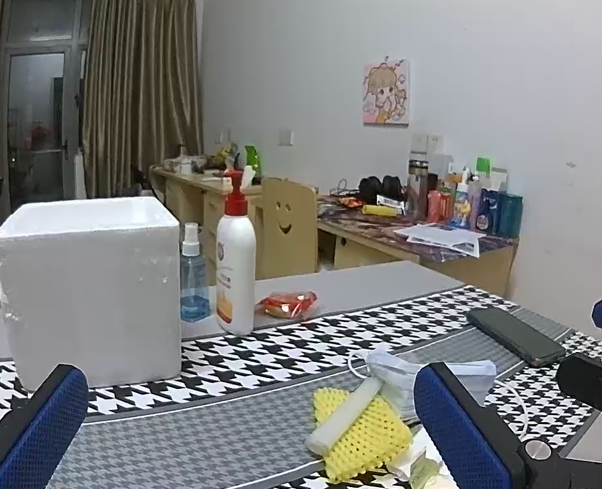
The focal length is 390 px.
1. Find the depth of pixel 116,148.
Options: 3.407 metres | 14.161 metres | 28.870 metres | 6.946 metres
3.407 metres
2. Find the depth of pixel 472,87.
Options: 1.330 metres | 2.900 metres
1.330 metres
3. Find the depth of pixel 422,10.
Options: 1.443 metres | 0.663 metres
1.443 metres
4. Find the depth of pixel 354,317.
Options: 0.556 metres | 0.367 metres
0.556 metres
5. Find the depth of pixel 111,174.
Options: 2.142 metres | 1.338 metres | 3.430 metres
3.430 metres
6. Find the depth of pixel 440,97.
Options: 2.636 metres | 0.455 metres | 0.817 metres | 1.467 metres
1.467 metres
